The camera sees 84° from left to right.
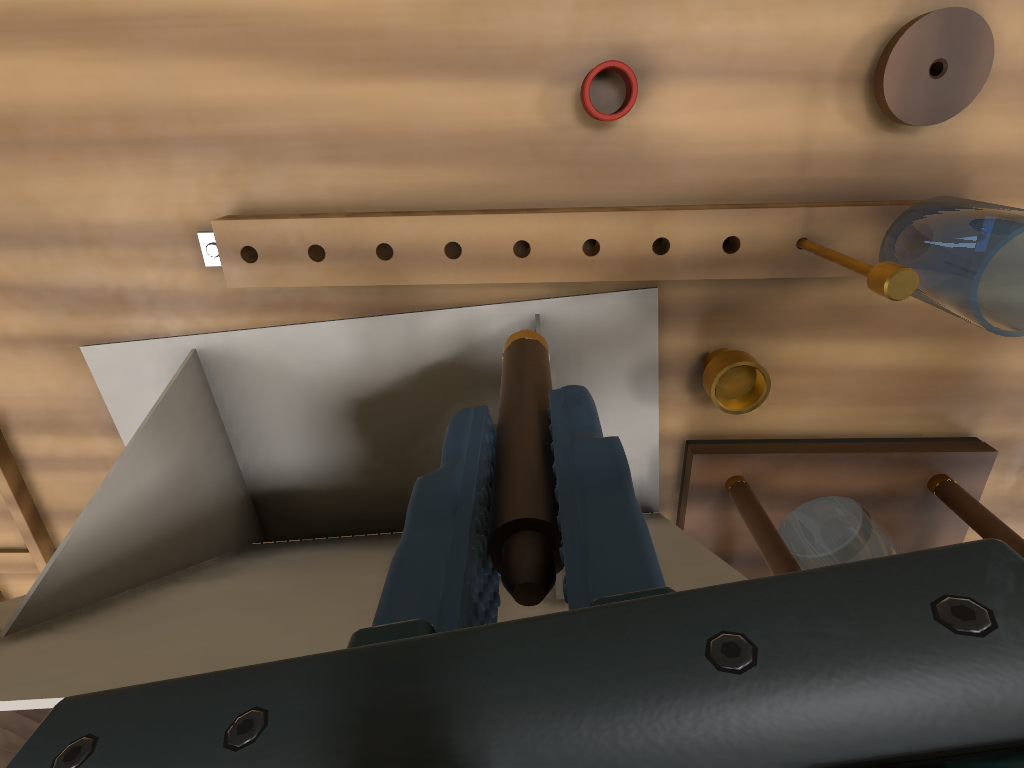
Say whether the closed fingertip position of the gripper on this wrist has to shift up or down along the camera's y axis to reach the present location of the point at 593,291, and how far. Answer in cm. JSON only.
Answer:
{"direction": "up", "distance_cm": 7.6}

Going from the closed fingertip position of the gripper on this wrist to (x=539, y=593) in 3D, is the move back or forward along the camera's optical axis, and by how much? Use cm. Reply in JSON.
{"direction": "back", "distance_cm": 5.3}

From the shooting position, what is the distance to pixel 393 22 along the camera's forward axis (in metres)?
0.330

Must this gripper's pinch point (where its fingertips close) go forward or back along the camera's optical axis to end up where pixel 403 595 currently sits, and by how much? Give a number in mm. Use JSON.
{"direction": "back", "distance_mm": 62}

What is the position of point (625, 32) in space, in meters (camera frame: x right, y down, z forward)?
(0.066, -0.204, 0.330)

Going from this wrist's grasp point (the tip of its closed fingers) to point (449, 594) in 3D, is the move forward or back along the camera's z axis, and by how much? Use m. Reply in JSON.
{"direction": "back", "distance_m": 0.063}

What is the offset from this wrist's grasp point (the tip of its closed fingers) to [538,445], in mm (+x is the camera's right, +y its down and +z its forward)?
(2, 2, -21)

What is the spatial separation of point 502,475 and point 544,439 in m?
0.017

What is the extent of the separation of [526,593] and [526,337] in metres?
0.109

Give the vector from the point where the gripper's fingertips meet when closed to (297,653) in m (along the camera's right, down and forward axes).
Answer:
(-0.082, 0.087, 0.056)

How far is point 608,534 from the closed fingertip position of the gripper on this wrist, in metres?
0.063

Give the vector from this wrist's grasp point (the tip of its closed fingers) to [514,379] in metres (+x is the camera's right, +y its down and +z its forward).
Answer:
(-0.003, -0.013, 0.013)

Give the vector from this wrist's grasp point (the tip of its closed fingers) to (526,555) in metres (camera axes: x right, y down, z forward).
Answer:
(-0.001, 0.019, -0.051)

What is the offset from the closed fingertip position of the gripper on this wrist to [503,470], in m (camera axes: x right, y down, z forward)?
(-0.006, 0.007, -0.028)

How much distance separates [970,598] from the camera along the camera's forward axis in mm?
53

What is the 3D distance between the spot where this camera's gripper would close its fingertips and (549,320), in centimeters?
25.6

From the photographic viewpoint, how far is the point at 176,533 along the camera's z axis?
376 millimetres

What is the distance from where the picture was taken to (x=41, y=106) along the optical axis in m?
0.353

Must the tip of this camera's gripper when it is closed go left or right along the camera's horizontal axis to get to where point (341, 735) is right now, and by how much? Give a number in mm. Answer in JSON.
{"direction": "left", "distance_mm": 21}
